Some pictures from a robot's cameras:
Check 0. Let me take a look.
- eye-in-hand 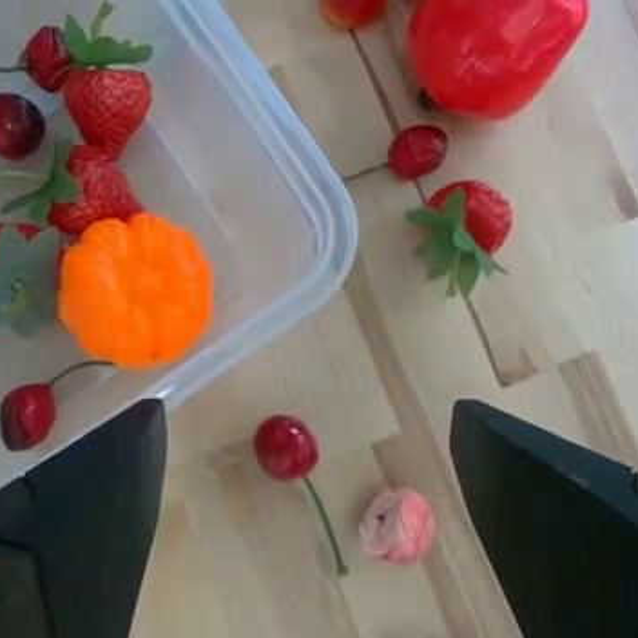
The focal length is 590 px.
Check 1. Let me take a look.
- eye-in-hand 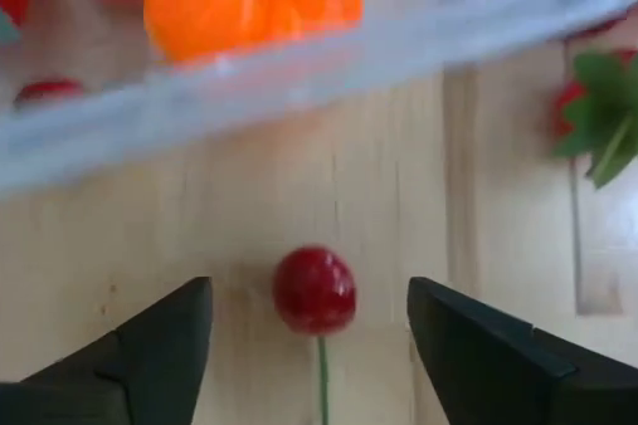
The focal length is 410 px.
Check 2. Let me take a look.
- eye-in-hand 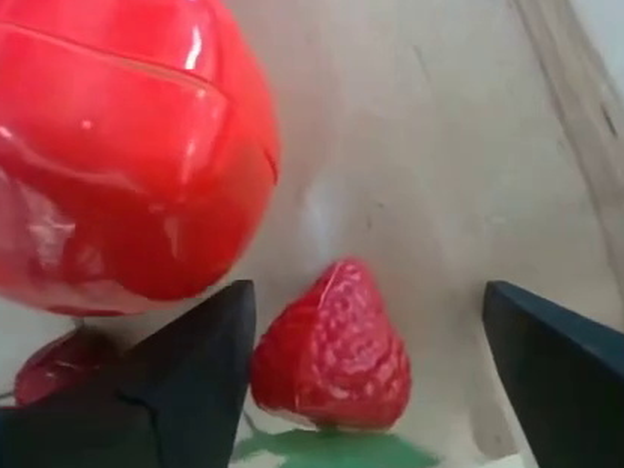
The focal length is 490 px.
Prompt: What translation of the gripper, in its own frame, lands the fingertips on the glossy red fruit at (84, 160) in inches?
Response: Left 1.6 in, up 1.7 in, back 1.6 in

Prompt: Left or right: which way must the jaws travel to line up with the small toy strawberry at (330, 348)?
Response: Left

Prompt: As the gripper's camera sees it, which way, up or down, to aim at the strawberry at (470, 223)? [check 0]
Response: Up

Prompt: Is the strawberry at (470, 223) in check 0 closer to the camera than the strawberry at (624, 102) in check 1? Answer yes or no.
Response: No

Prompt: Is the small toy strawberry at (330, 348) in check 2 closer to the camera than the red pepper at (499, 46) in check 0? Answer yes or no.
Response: Yes

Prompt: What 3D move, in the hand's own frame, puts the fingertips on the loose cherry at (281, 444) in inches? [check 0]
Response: Left 0.2 in, down 2.2 in, forward 3.2 in

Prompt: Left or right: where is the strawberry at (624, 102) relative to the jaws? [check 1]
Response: Right

